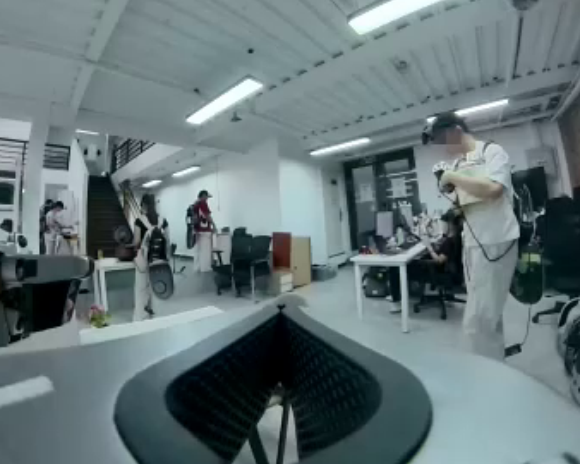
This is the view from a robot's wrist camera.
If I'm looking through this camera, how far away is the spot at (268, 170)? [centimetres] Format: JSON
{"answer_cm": 485}
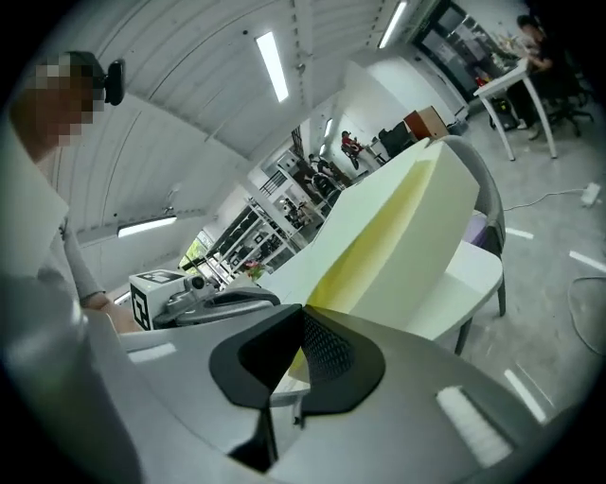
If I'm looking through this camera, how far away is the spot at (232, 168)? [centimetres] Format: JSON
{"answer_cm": 321}
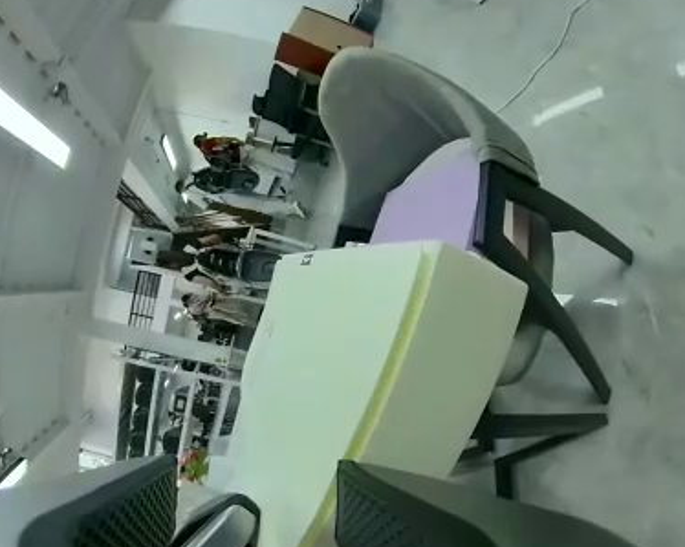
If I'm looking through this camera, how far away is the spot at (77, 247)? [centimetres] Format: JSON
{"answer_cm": 251}
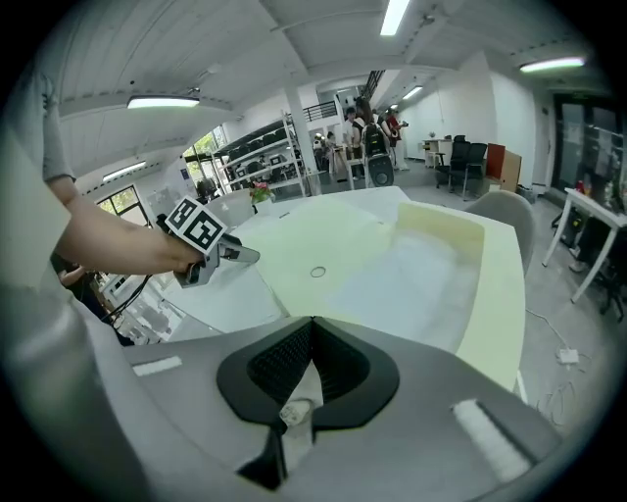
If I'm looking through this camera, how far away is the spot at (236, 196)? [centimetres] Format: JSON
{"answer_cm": 73}
